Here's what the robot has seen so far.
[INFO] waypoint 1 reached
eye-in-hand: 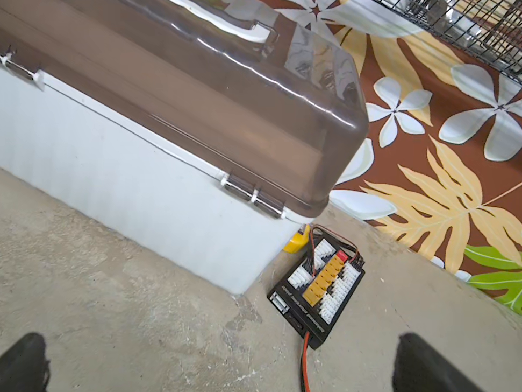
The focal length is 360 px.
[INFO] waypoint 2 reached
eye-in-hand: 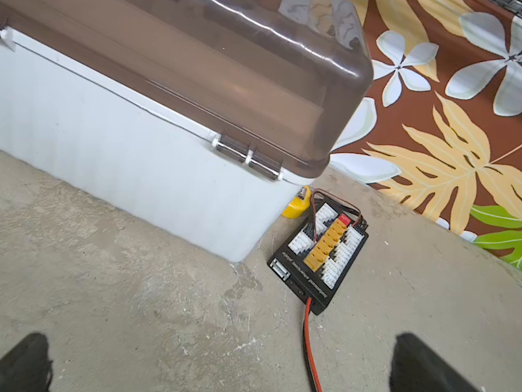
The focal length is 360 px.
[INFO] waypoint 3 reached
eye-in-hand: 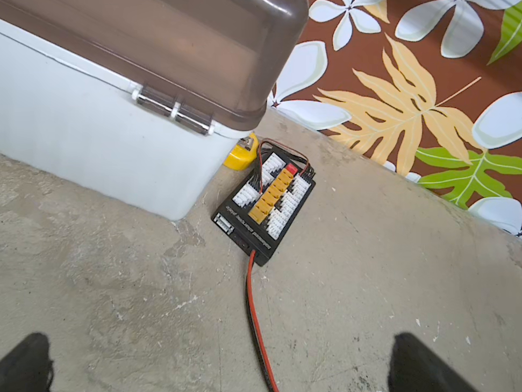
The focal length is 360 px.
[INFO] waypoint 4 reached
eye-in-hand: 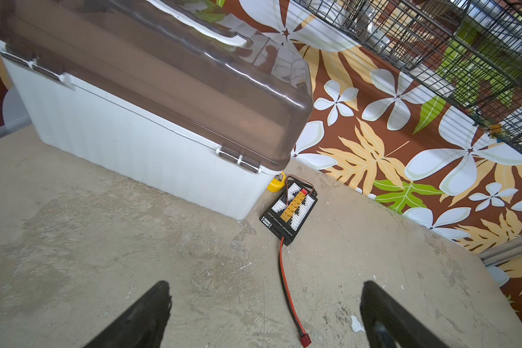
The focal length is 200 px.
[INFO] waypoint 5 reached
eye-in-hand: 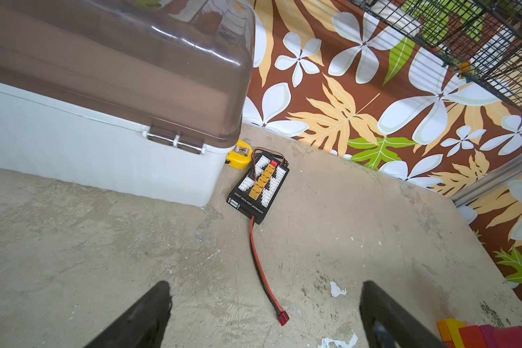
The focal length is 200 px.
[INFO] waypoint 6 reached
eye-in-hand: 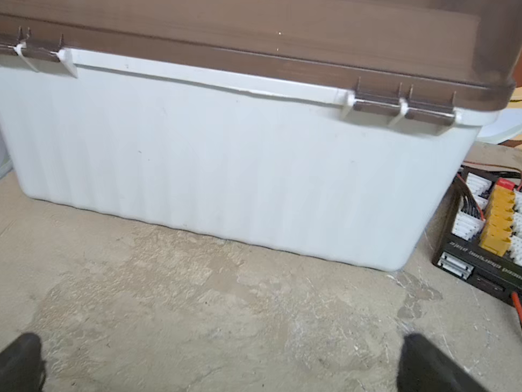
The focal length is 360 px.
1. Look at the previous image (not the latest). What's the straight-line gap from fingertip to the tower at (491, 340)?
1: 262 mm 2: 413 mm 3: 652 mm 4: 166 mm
2: 413 mm
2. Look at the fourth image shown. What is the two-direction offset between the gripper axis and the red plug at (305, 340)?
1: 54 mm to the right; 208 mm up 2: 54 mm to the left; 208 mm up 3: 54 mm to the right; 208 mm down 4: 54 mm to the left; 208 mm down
3: 54 mm to the right; 208 mm down
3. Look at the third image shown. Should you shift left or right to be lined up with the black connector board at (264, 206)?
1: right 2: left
1: right
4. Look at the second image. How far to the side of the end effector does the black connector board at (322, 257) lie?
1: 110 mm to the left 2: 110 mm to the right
2: 110 mm to the right
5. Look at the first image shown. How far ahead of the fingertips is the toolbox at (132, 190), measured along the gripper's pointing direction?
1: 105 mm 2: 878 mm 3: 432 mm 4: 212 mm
4: 212 mm
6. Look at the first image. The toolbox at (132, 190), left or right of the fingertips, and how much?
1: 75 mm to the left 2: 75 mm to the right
1: 75 mm to the left
